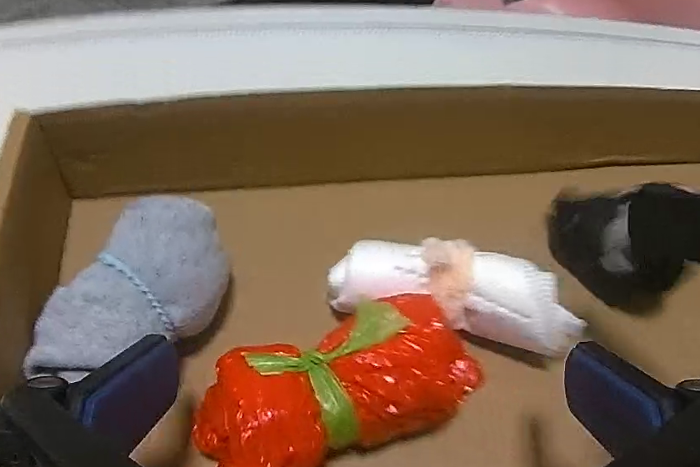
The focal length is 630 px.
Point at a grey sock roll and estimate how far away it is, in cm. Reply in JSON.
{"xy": [162, 268], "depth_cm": 17.4}
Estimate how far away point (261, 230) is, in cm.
22.6
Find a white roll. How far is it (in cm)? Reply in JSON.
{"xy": [504, 301], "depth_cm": 18.7}
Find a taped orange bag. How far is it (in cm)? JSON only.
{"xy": [393, 373], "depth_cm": 16.4}
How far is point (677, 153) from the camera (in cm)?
27.5
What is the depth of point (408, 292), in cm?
18.9
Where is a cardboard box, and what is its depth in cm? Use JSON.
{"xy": [301, 177], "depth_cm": 23.6}
